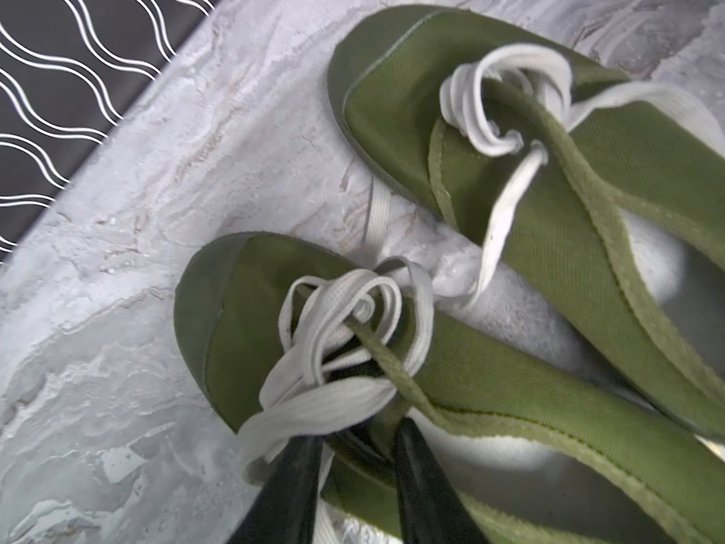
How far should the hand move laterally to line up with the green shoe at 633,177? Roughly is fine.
4 inches right
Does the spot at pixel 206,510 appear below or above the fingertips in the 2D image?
below
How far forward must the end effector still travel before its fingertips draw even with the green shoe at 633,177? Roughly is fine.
2 inches
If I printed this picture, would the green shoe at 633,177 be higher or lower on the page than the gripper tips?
higher
